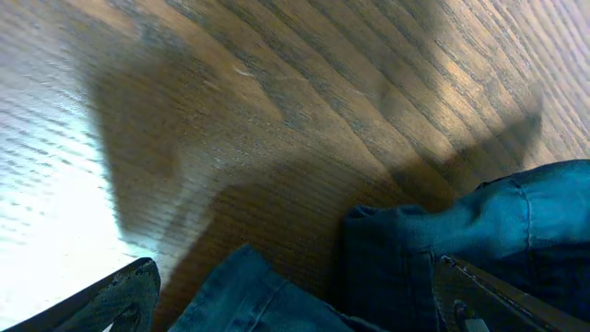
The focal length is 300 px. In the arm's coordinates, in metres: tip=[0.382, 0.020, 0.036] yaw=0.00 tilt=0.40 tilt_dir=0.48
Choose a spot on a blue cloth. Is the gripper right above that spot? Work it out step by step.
Blue cloth: at (514, 227)
Where the gripper would land: (258, 211)
Gap right in the picture: about 0.109 m
Gap up in the picture: about -0.005 m
Picture right, in the arm's axes = (cos(yaw), sin(yaw)) = (cos(0.00), sin(0.00)) = (1.000, 0.000)
Picture up, in the arm's axes = (-sin(yaw), cos(yaw)) = (0.000, 1.000)
Move = gap right * picture right + gap up * picture up = 0.109 * (1.000, 0.000) + (-0.005) * (0.000, 1.000) = (0.109, -0.005) m
Target = tip + move = (0.382, 0.020) + (0.109, -0.005) = (0.491, 0.015) m
Distance to move = sqrt(0.109^2 + (-0.005)^2) = 0.109 m
Lined up (within 0.02 m)? 0.109 >= 0.02, so no
